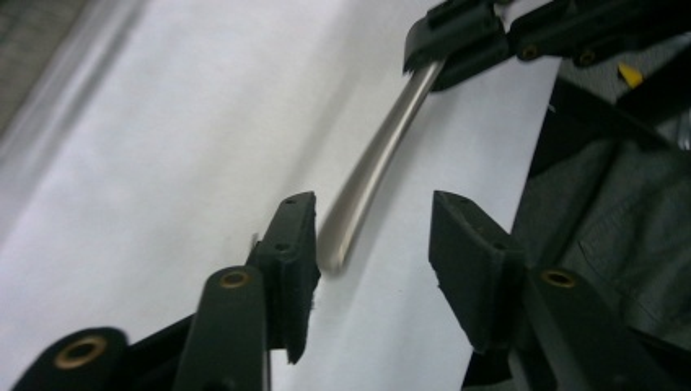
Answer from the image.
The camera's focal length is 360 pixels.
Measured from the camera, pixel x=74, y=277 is 7 inches away.
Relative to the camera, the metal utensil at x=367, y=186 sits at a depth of 6 inches.
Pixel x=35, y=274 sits 6 inches from the camera.
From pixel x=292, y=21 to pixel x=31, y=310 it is 8 inches.
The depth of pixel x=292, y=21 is 8 inches.
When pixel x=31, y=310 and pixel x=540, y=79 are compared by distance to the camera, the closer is pixel x=31, y=310.
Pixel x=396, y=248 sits 8 inches from the camera.
